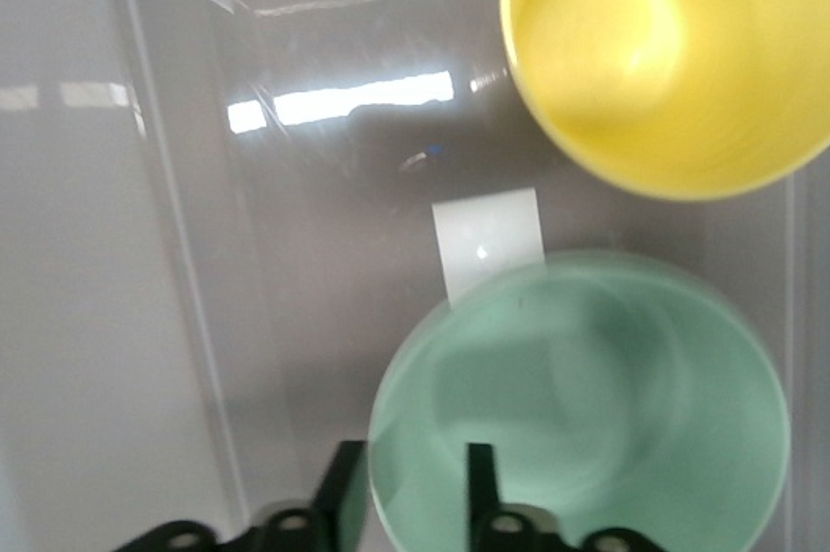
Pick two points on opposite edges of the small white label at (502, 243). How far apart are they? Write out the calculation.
Real size ~ 3.5 cm
Endpoints: (441, 255), (541, 237)
Apparent size = sqrt((541 - 441)**2 + (255 - 237)**2) = 102 px
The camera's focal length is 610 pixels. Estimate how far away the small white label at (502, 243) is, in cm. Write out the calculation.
Distance = focal length * real size / apparent size = 610 * 3.5 / 102 = 20.9 cm
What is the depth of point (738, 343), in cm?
18.4
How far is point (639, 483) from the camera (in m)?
0.218
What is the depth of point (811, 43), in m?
0.136
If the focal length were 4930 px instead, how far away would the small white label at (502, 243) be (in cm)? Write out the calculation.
Distance = focal length * real size / apparent size = 4930 * 3.5 / 102 = 169.2 cm
